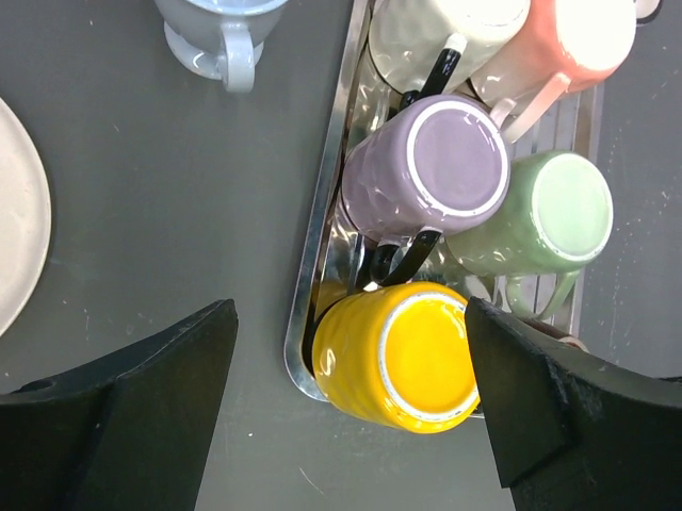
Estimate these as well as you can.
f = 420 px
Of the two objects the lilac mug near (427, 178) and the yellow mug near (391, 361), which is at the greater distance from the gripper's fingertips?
the lilac mug

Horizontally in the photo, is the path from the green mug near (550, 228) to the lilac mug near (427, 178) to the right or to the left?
left

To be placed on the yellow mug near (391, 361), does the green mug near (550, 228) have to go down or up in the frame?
down

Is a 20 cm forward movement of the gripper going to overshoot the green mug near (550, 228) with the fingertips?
yes

